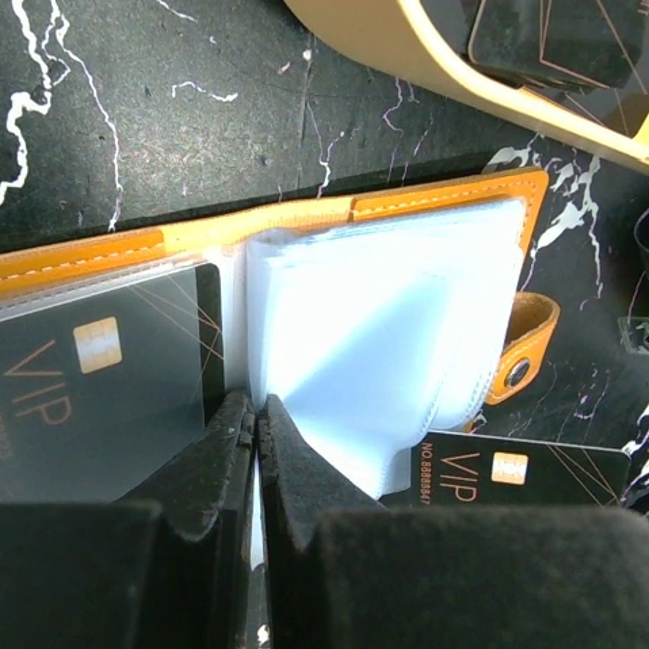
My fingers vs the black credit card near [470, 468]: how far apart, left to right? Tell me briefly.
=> Just about 6.0cm to the right.
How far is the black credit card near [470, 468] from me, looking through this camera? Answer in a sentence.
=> It's roughly 16.3cm from the lens.
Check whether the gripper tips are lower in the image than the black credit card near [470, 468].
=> No.
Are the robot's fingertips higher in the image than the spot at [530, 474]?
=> Yes.
